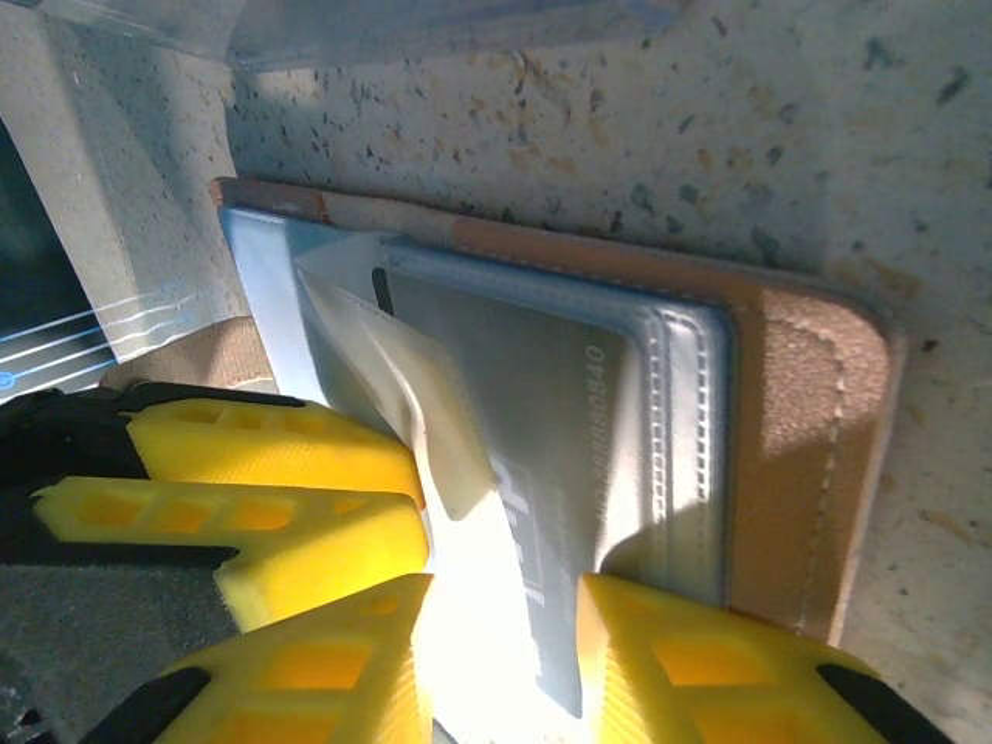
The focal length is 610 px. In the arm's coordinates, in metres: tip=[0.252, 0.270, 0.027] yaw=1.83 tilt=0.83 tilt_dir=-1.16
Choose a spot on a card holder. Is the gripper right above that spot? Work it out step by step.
Card holder: at (806, 419)
Where the gripper would land: (563, 558)
Error right in the image ≈ 0.029 m
Error up in the image ≈ 0.043 m
Image right, in the arm's axes = (cos(yaw), sin(yaw)) = (cos(1.83), sin(1.83)) = (-0.256, 0.967)
Image up, in the arm's axes = (-sin(yaw), cos(yaw)) = (-0.967, -0.256)
Move = error right × image right + error up × image up = 0.029 × (-0.256, 0.967) + 0.043 × (-0.967, -0.256) = (-0.049, 0.017) m
Target = tip + move = (0.252, 0.270) + (-0.049, 0.017) = (0.203, 0.287) m
Length of the move = √((-0.049)² + 0.017²) = 0.052 m
Lined up (within 0.02 m)? 0.052 ≥ 0.02, so no
